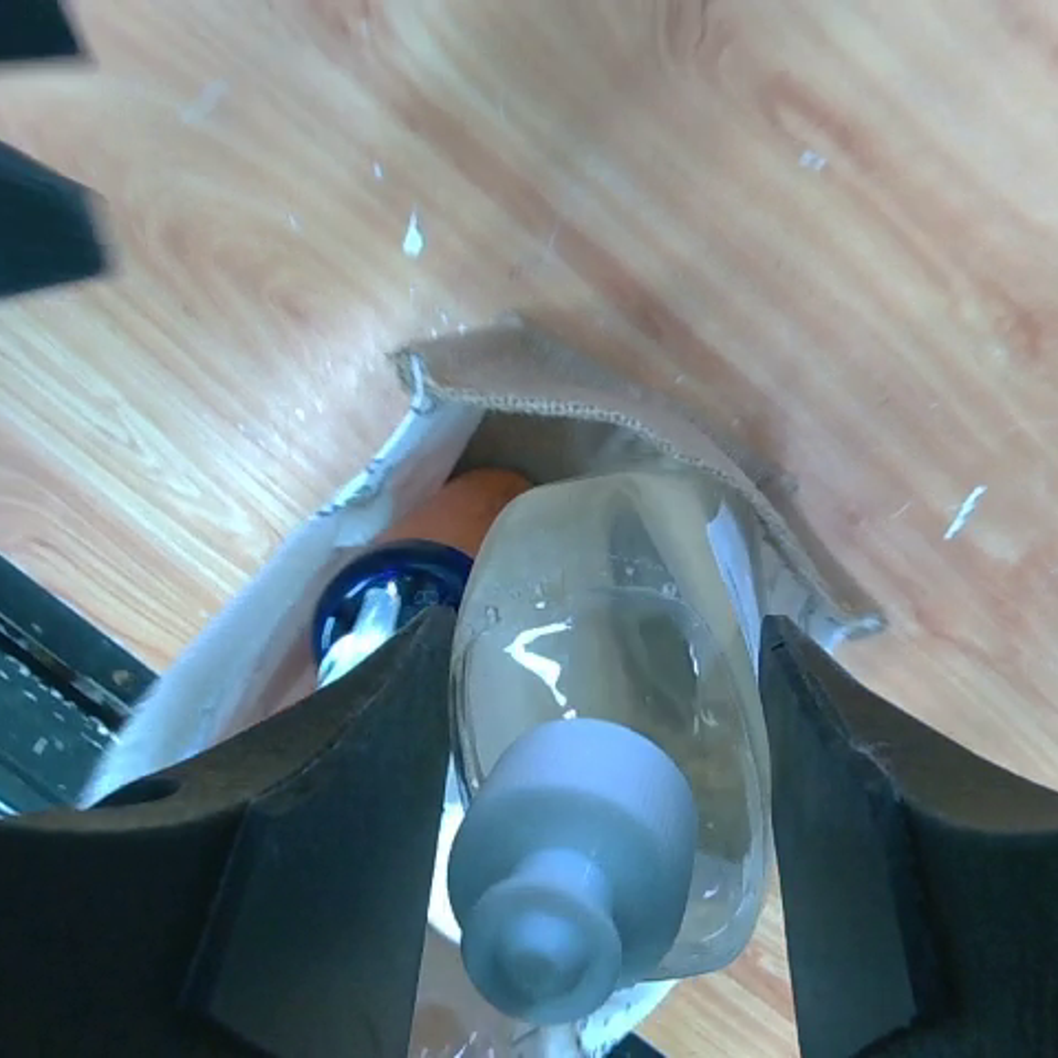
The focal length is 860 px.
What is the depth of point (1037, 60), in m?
0.320
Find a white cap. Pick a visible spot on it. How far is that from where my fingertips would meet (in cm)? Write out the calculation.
Where the fingertips would meet: pixel (613, 636), depth ≈ 14.9 cm
White cap: pixel (576, 843), depth ≈ 10.2 cm
Ahead = object depth − fingertip depth = 10.2 − 14.9 = -4.7 cm
Right of the fingertips ≈ -0.2 cm
Down from the fingertips ≈ 1.9 cm
Distance = √(ahead² + right² + down²) = √((-4.7)² + (-0.2)² + 1.9²) = 5.1 cm
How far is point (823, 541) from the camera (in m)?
0.366
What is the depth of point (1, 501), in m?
0.367
